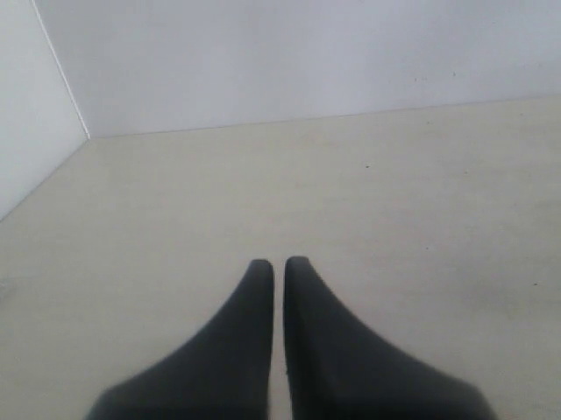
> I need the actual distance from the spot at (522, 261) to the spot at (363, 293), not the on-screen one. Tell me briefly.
13.5 cm or so.
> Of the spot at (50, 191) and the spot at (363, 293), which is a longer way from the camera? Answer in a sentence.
The spot at (50, 191) is more distant.
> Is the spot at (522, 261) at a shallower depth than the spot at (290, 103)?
Yep
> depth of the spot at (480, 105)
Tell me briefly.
63.3 cm from the camera.
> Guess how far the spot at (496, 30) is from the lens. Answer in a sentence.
The camera is 57.0 cm from the spot at (496, 30).
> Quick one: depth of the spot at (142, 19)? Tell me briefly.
Approximately 60.4 cm.
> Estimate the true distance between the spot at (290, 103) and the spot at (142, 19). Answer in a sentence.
I get 23.8 cm.
